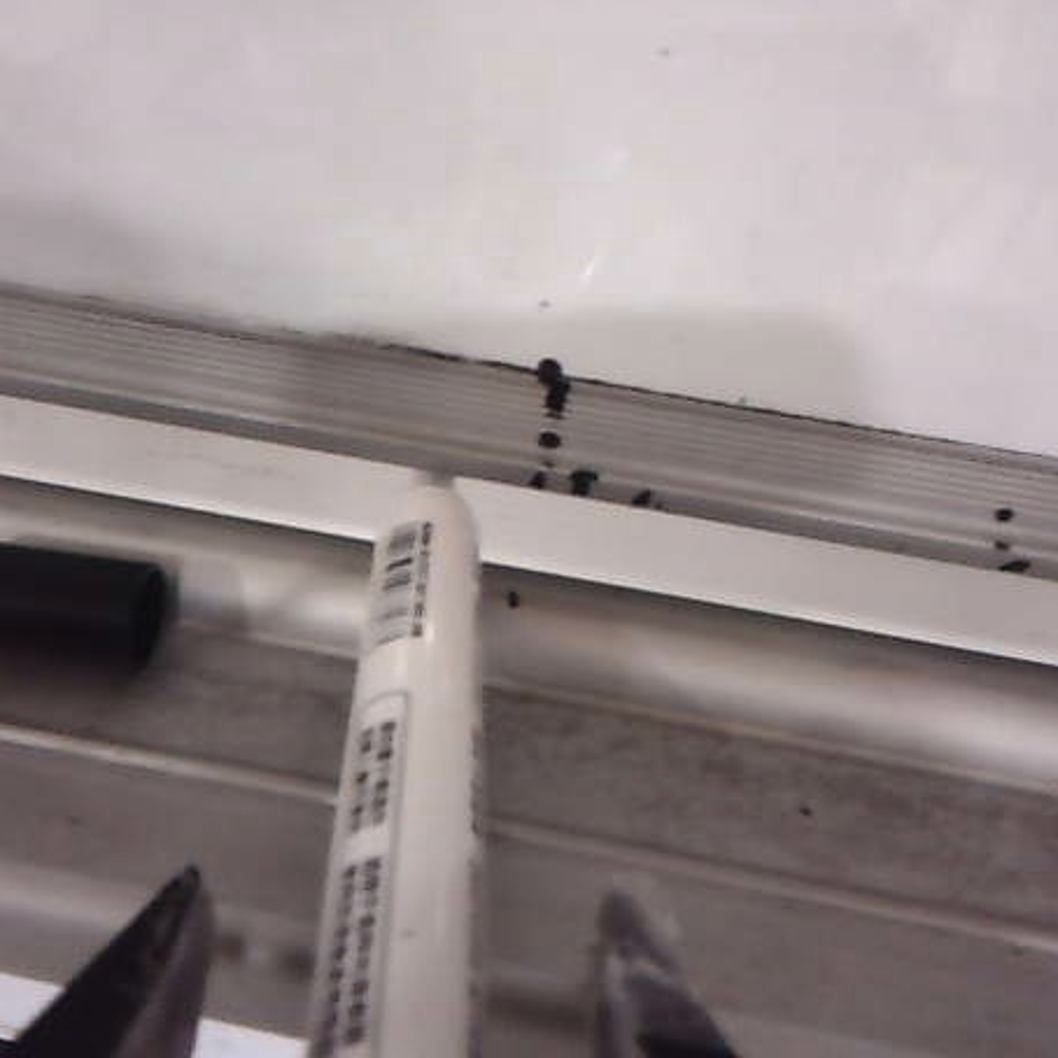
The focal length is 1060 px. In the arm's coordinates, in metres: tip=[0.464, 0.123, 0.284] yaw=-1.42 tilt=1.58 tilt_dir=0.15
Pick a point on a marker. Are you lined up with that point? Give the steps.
Marker: at (399, 802)
Spot straight below the gripper: (396, 907)
Gap right in the picture: about 0.000 m
Gap up in the picture: about 0.010 m
Picture right, in the arm's axes = (cos(yaw), sin(yaw)) = (cos(-1.42), sin(-1.42)) = (0.150, -0.989)
Picture up, in the arm's axes = (-sin(yaw), cos(yaw)) = (0.989, 0.150)
Move = gap right * picture right + gap up * picture up = 0.000 * (0.150, -0.989) + 0.010 * (0.989, 0.150) = (0.010, 0.002) m
Target = tip + move = (0.464, 0.123) + (0.010, 0.002) = (0.474, 0.125) m
Distance to move = sqrt(0.010^2 + 0.002^2) = 0.010 m
Lined up (within 0.02 m)? 0.010 < 0.02, so yes
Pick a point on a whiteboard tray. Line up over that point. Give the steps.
Whiteboard tray: at (856, 730)
Spot straight below the gripper: (396, 907)
Gap right in the picture: about 0.058 m
Gap up in the picture: about 0.050 m
Picture right, in the arm's axes = (cos(yaw), sin(yaw)) = (cos(-1.42), sin(-1.42)) = (0.150, -0.989)
Picture up, in the arm's axes = (-sin(yaw), cos(yaw)) = (0.989, 0.150)
Move = gap right * picture right + gap up * picture up = 0.058 * (0.150, -0.989) + 0.050 * (0.989, 0.150) = (0.058, -0.050) m
Target = tip + move = (0.464, 0.123) + (0.058, -0.050) = (0.522, 0.073) m
Distance to move = sqrt(0.058^2 + (-0.050)^2) = 0.077 m
Lined up before moving (within 0.02 m)? 0.077 >= 0.02, so no
